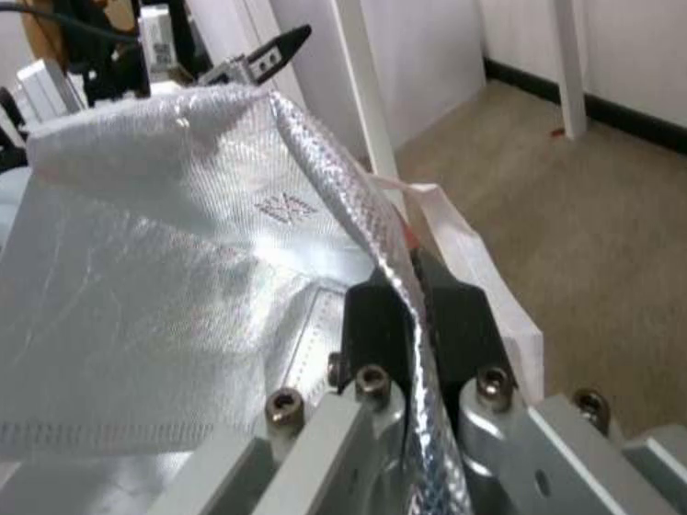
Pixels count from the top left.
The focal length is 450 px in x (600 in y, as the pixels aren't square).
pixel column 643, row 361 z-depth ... 69.4 centimetres.
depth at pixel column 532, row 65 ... 131.2 centimetres.
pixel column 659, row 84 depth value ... 92.7 centimetres.
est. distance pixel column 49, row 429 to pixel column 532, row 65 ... 140.2 centimetres.
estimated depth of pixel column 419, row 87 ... 145.3 centimetres.
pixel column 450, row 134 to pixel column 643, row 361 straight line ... 84.4 centimetres.
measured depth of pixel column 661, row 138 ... 96.7 centimetres.
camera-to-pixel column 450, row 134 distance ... 141.0 centimetres.
